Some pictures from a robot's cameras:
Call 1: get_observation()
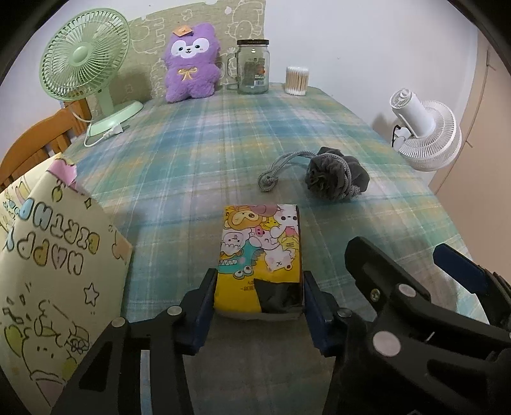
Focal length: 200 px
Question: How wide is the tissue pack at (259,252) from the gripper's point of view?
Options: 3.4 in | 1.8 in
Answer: 1.8 in

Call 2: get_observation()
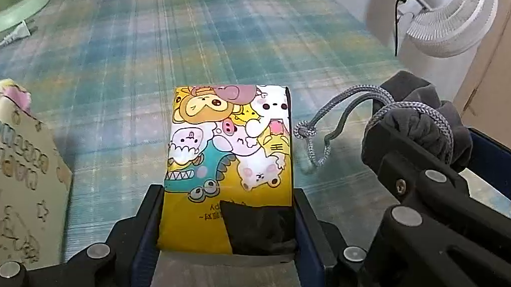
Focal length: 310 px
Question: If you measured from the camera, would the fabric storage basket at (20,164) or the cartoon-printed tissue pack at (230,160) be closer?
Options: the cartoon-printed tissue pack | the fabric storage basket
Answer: the cartoon-printed tissue pack

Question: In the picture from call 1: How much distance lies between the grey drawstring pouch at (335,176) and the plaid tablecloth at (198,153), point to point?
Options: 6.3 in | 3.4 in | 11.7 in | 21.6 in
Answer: 6.3 in

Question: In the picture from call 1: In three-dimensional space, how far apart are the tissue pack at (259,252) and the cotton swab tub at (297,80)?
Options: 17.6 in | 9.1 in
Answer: 17.6 in

